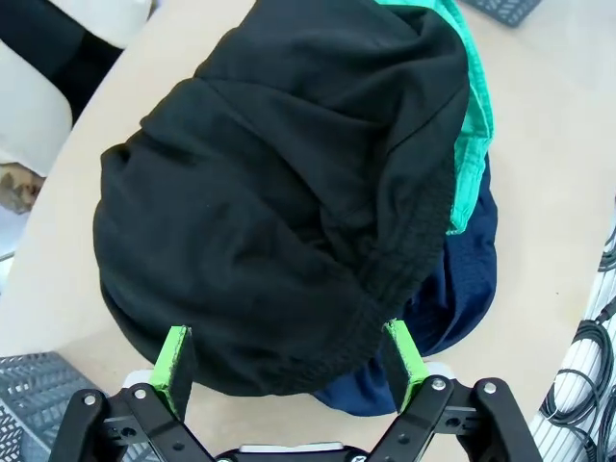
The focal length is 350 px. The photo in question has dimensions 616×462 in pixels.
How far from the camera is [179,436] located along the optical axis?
74mm

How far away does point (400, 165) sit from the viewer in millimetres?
149

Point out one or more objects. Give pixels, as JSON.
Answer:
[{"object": "black garment", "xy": [278, 213]}]

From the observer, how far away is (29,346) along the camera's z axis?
290 millimetres

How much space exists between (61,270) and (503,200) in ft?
1.49

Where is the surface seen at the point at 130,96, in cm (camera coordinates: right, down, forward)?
(-18.7, -14.4, 31.5)

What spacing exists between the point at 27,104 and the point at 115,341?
0.35 m

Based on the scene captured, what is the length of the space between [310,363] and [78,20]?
1.675 feet

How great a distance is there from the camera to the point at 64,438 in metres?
0.06

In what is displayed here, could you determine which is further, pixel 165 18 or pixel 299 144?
pixel 165 18

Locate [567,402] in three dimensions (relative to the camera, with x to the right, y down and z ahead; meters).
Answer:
(0.423, 0.276, 0.407)

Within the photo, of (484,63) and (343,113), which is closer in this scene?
(343,113)

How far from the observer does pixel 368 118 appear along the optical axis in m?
0.16

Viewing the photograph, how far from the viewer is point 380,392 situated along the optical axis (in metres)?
0.25

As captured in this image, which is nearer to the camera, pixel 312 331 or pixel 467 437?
pixel 467 437

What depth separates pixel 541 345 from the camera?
0.29m

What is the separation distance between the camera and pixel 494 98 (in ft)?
1.03

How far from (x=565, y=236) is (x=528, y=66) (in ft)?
0.66
